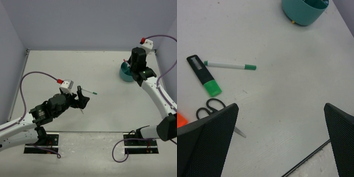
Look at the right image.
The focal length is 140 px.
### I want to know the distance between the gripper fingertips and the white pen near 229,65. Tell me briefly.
Close to 26.1 centimetres.

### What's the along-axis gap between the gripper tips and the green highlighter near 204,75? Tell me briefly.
15.2 centimetres along the approach axis.

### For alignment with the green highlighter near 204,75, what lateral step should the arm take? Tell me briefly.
17.2 centimetres left.

